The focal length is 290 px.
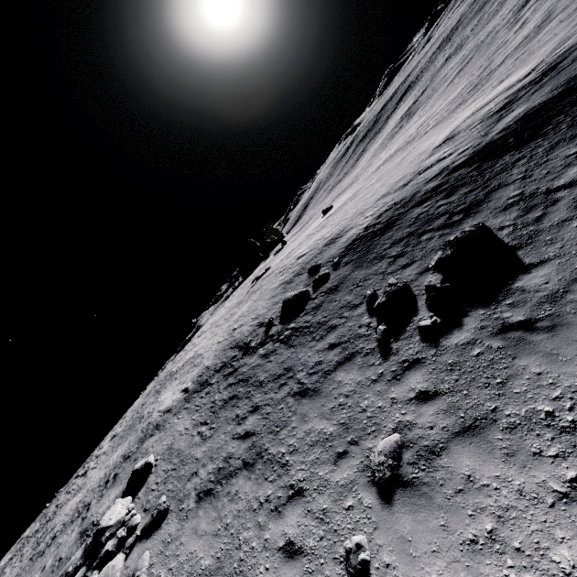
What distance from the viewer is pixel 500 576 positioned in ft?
12.4

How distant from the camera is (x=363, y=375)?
8.31 meters

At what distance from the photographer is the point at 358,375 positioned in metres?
8.47

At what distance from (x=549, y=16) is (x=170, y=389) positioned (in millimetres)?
37538

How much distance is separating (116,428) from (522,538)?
33.5 meters

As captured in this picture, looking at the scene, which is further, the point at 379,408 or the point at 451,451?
the point at 379,408

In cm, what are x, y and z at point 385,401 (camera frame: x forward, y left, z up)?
(714, -236, -277)

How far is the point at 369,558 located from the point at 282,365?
7.24 metres

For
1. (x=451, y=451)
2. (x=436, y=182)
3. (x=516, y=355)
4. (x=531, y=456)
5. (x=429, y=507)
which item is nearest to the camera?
(x=531, y=456)

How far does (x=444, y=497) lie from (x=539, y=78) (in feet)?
63.9

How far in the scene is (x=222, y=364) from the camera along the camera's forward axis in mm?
16954

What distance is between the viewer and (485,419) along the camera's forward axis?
17.6ft

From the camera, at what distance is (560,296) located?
6.14 metres

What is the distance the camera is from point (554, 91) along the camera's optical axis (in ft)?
41.3

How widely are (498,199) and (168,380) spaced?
26.0m

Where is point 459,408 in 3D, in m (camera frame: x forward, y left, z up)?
(5.83, -3.41, -2.41)

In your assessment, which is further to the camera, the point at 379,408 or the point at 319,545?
the point at 379,408

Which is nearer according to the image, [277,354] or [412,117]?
[277,354]

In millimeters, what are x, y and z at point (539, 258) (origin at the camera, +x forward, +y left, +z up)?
(7193, -6165, 725)

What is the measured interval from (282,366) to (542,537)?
8687 mm

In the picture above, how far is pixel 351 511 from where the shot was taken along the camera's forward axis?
223 inches

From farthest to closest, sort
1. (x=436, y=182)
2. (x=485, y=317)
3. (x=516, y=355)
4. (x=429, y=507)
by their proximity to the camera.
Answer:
(x=436, y=182), (x=485, y=317), (x=516, y=355), (x=429, y=507)

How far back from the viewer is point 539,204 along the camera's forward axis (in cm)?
846
